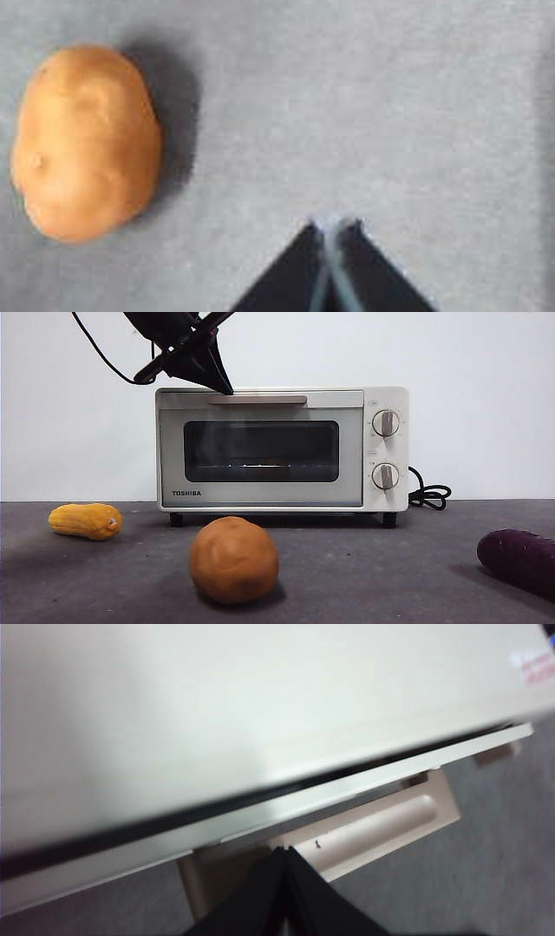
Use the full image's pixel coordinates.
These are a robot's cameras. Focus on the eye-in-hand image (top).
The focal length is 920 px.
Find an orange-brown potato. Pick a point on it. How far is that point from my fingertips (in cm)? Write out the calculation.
Where the fingertips would meet: pixel (337, 244), depth ~ 13.4 cm
Orange-brown potato: pixel (87, 144), depth ~ 39.9 cm
Ahead = object depth - fingertip depth = 39.9 - 13.4 = 26.5 cm
Right of the fingertips ~ -10.8 cm
Down from the fingertips ~ 0.8 cm
Straight-line distance = sqrt(ahead**2 + right**2 + down**2) = sqrt(26.5**2 + (-10.8)**2 + 0.8**2) = 28.6 cm
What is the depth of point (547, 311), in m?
0.35
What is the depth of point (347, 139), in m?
0.41
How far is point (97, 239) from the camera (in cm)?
44.7
